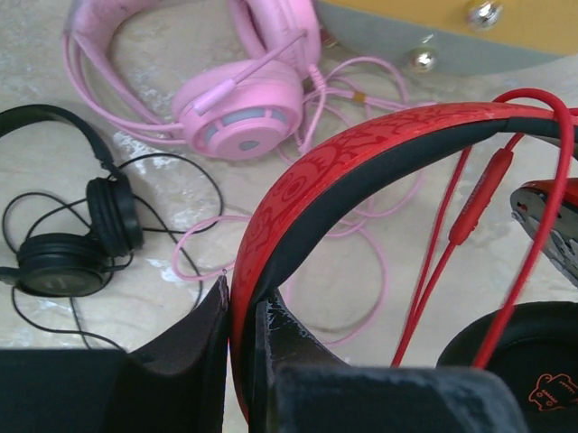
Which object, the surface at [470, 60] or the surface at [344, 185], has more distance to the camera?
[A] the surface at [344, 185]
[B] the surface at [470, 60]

B

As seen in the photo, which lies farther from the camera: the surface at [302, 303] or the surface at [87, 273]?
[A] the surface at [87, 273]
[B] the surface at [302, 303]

B

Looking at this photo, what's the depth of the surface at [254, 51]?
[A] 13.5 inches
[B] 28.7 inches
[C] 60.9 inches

A

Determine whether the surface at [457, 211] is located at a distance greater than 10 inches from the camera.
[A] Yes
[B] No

A

